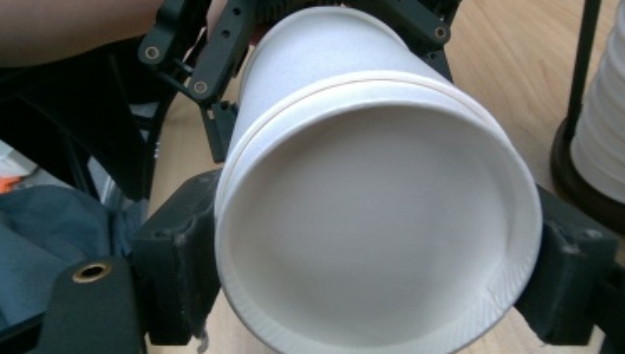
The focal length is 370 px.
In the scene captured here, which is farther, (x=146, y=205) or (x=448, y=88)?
(x=146, y=205)

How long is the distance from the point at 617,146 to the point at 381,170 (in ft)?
0.577

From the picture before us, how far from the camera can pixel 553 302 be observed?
0.068 metres

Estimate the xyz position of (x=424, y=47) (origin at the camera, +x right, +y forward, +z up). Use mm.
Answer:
(50, 160, 58)

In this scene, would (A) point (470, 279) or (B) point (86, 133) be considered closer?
(A) point (470, 279)

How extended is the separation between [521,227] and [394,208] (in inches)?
0.99

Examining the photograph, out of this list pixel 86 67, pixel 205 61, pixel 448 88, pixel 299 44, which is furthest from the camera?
pixel 86 67

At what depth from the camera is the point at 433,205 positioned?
67mm

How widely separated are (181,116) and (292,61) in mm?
339

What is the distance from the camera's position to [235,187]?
6.2cm

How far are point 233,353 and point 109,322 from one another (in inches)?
7.53

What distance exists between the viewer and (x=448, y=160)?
0.064 meters

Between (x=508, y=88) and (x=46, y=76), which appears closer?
(x=508, y=88)

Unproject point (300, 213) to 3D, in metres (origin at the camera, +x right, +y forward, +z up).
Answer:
(-0.002, 0.067, -0.007)

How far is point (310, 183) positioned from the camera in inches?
2.56

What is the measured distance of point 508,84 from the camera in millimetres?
279

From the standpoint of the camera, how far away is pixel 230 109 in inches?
6.22

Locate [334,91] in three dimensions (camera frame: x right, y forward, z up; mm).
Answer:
(4, 60, 14)

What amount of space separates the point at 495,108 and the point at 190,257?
0.266m

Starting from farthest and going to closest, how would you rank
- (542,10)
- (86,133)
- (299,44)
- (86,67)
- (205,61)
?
(86,133) → (86,67) → (542,10) → (205,61) → (299,44)

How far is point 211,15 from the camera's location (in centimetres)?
16.9

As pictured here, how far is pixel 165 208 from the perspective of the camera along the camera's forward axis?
0.077 m

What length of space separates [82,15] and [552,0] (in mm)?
391
